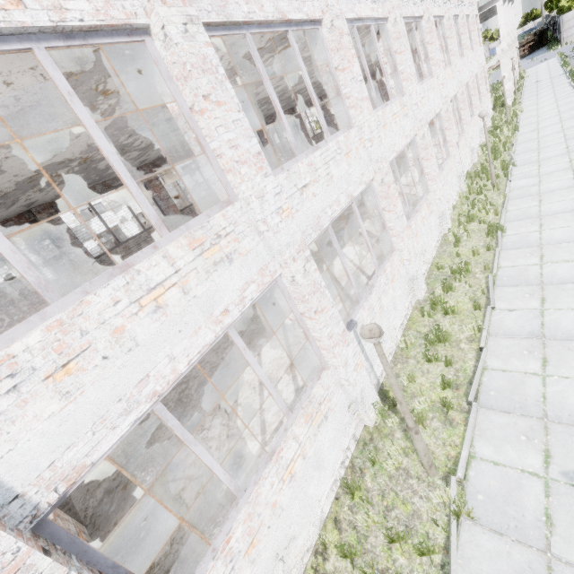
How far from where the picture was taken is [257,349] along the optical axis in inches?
339

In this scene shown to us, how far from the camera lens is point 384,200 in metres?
7.77

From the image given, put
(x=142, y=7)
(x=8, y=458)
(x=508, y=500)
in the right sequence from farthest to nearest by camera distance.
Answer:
(x=508, y=500) → (x=142, y=7) → (x=8, y=458)

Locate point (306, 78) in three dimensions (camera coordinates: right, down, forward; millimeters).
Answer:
(387, -4181, 5754)

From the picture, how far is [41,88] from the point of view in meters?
4.04

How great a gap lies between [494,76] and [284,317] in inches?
2511

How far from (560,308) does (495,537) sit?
5.19 metres

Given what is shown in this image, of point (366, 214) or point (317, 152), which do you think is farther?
point (366, 214)

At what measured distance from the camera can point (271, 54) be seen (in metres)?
7.65

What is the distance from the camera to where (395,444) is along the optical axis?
551 cm

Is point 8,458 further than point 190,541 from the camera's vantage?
No

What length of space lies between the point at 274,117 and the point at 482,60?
17655mm

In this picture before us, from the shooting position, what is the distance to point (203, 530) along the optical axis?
4.75m

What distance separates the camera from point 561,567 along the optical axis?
11.7ft

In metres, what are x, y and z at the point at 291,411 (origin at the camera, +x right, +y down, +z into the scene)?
(0.09, 2.15, 4.96)

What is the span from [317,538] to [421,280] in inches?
282

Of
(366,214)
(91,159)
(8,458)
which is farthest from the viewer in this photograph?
(366,214)

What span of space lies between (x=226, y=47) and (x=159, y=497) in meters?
9.18

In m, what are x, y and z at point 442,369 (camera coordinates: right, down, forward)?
(3.59, 1.92, 6.62)

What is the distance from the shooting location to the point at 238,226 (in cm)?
413

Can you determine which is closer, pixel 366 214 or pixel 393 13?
pixel 393 13

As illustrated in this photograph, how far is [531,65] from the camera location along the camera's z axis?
39750 millimetres

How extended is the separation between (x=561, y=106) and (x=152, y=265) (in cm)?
2760
